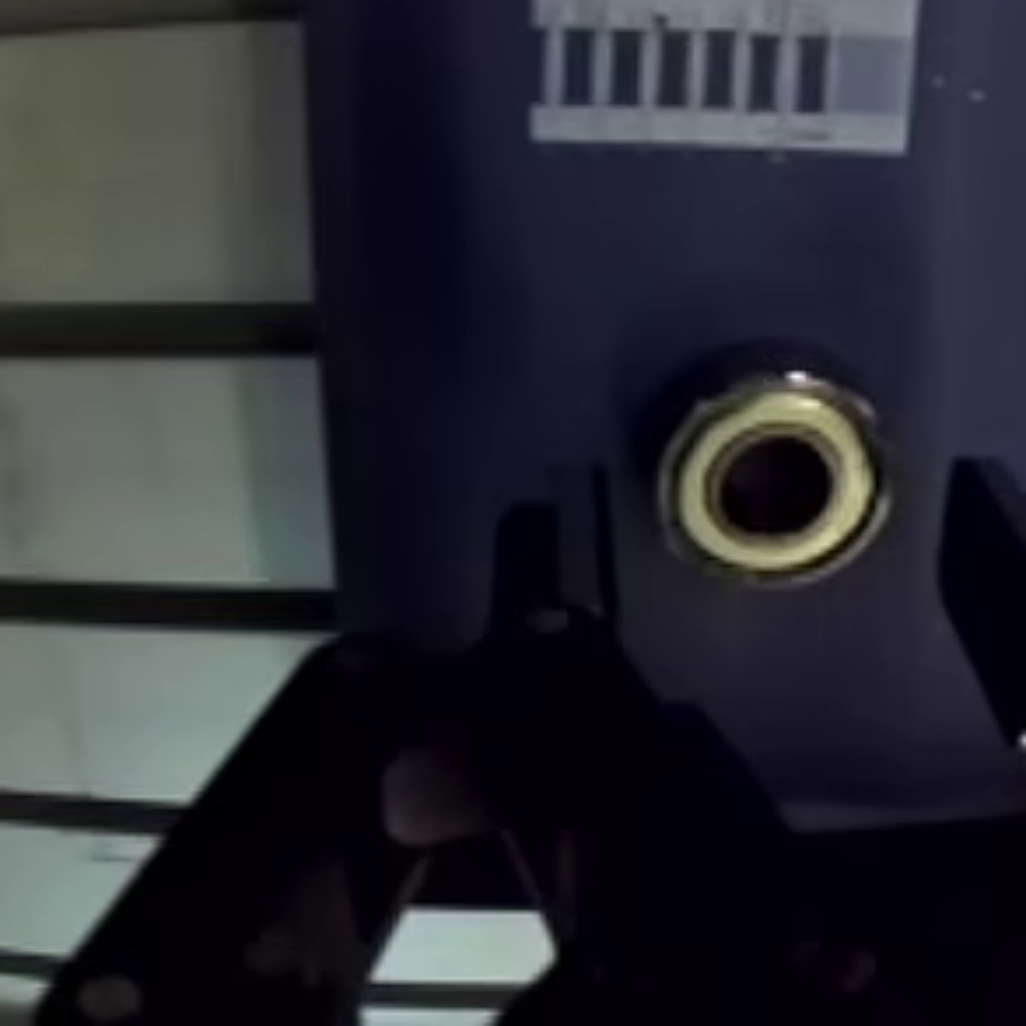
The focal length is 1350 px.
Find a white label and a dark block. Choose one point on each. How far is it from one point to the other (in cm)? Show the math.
White label: at (726, 5), depth: about 16.6 cm
Dark block: at (467, 166), depth: about 17.6 cm
Gap across the image: about 3.9 cm
Depth gap = 17.6 - 16.6 = 1.0 cm
Distance = sqrt(gap across the image^2 + depth gap^2) = sqrt(3.9^2 + 1.0^2) = 4.0 cm
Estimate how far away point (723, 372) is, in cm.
18.4
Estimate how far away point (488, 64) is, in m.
0.170
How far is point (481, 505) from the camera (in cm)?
19.8
